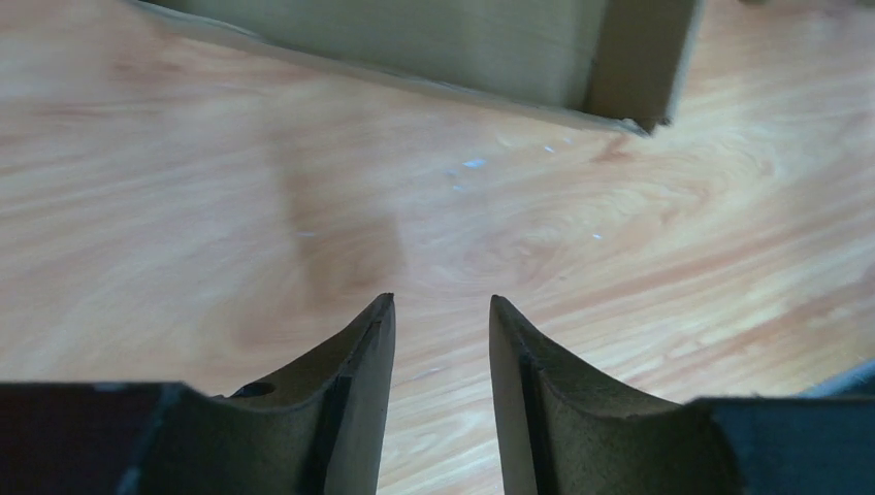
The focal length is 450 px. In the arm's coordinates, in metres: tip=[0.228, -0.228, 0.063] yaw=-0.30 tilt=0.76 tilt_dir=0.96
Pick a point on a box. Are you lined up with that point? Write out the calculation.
Box: pixel (575, 62)
Going straight down, the gripper lands at: (406, 269)
Error right in the image ~ 0.078 m
Error up in the image ~ 0.095 m
Image right, in the arm's axes = (cos(yaw), sin(yaw)) = (cos(-0.30), sin(-0.30)) = (0.955, -0.296)
Image up, in the arm's axes = (-sin(yaw), cos(yaw)) = (0.296, 0.955)
Move = error right * image right + error up * image up = 0.078 * (0.955, -0.296) + 0.095 * (0.296, 0.955) = (0.103, 0.068) m
Target = tip + move = (0.228, -0.228) + (0.103, 0.068) = (0.331, -0.160) m
Distance to move = sqrt(0.103**2 + 0.068**2) = 0.123 m
Lined up (within 0.02 m)? 0.123 >= 0.02, so no
